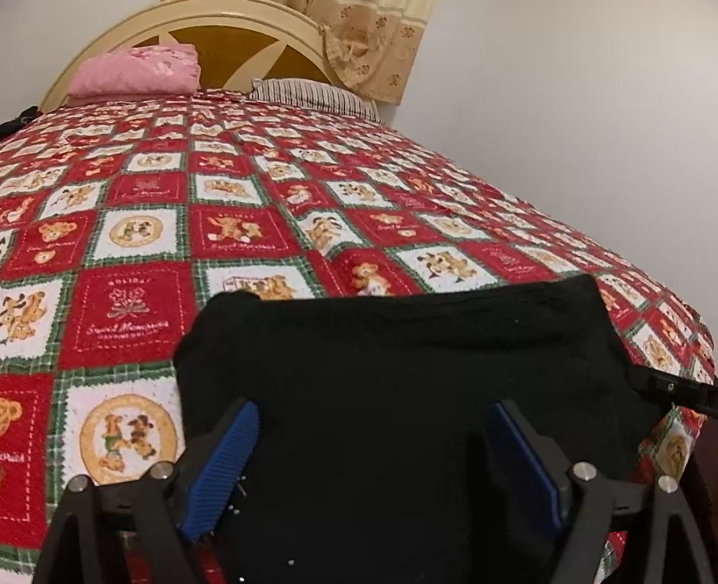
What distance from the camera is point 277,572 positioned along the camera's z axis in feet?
0.25

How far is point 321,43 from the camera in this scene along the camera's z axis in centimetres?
138.9

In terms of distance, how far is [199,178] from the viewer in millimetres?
344

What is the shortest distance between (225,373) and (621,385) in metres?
0.24

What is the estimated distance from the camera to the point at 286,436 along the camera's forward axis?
11.7cm

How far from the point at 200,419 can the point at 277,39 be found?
182.7 cm

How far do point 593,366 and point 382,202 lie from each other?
0.34m

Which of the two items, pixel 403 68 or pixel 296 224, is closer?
pixel 296 224

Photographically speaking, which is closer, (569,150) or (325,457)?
(325,457)

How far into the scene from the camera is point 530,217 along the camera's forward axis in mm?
697

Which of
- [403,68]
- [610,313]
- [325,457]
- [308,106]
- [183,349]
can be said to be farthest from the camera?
[403,68]

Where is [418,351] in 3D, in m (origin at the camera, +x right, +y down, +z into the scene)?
(0.029, 0.029, 0.156)

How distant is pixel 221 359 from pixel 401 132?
2168 mm

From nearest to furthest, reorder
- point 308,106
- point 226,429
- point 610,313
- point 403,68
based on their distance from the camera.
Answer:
1. point 226,429
2. point 610,313
3. point 308,106
4. point 403,68

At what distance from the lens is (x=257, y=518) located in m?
0.09

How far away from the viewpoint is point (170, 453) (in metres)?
0.11

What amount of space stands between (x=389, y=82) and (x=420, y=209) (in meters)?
1.67

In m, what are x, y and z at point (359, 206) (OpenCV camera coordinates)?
(0.000, -0.105, 0.399)

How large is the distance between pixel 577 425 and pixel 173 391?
0.21 m

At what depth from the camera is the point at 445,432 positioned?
0.12 metres

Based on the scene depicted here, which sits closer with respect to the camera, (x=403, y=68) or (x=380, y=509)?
(x=380, y=509)

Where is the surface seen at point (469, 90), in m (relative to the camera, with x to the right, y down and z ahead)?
(0.719, -1.366, 1.824)

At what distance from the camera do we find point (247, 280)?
9.04 inches
